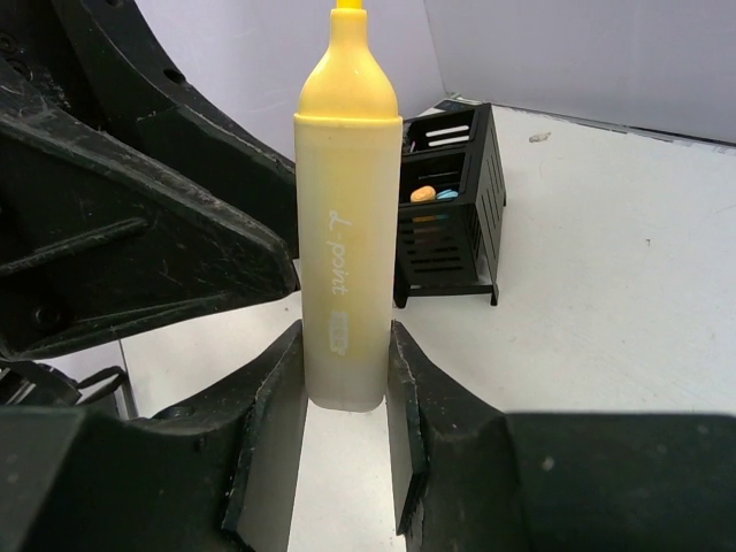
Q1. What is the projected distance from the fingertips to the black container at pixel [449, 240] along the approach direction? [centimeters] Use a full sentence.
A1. The black container lies ahead of the gripper tips, along the gripper axis, by 21.8 cm.

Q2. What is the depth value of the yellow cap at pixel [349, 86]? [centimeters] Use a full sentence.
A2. The camera depth at the yellow cap at pixel [349, 86] is 8.9 cm.

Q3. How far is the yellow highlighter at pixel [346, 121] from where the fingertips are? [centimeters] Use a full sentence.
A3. Distance from the claw tips to the yellow highlighter at pixel [346, 121] is estimated at 7.7 cm.

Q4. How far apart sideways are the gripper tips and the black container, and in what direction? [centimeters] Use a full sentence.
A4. The sideways correction needed to align the end effector with the black container is 8.1 cm to the right.

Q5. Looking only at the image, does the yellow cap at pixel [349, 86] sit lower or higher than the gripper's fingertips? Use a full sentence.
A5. In the image, the yellow cap at pixel [349, 86] appears higher than the gripper's fingertips.

